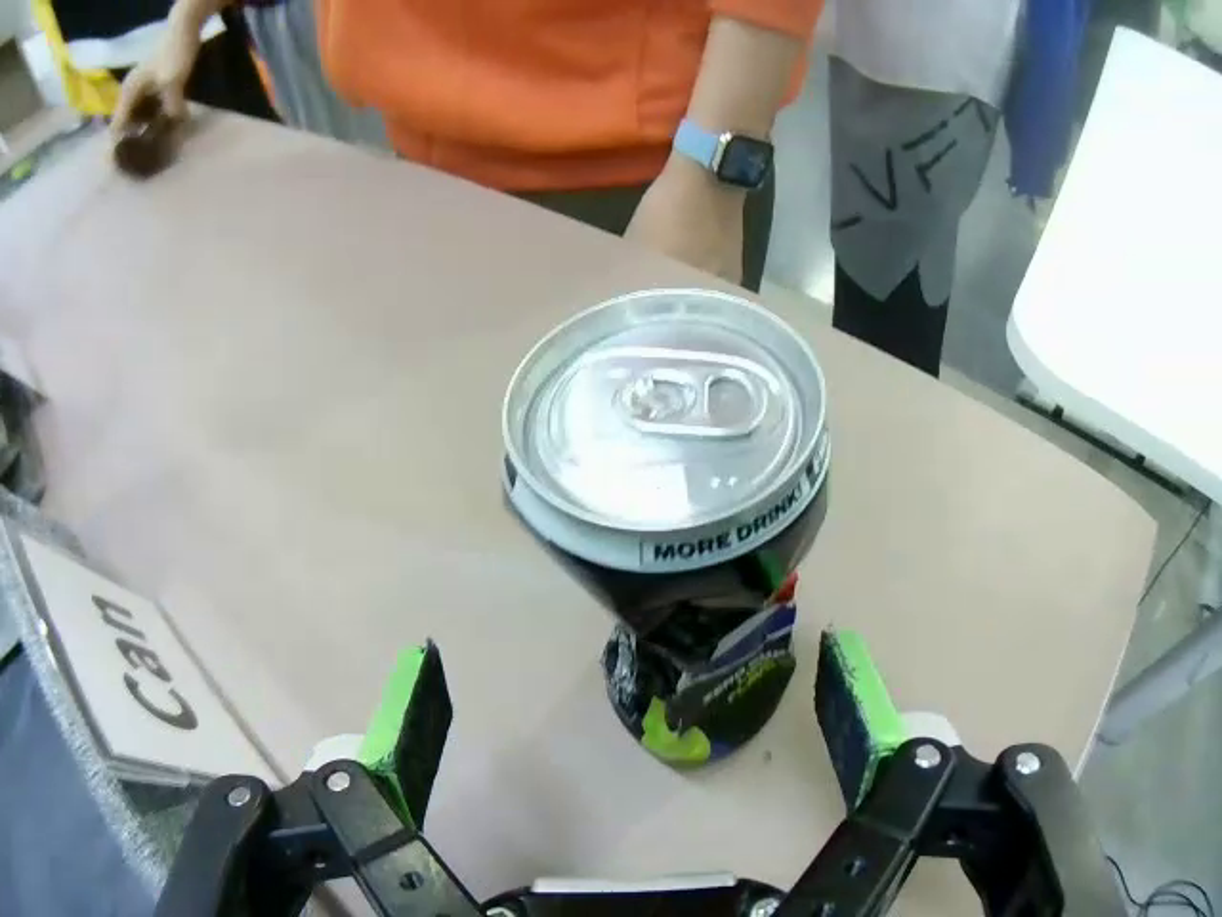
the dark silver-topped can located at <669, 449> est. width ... 49 mm.
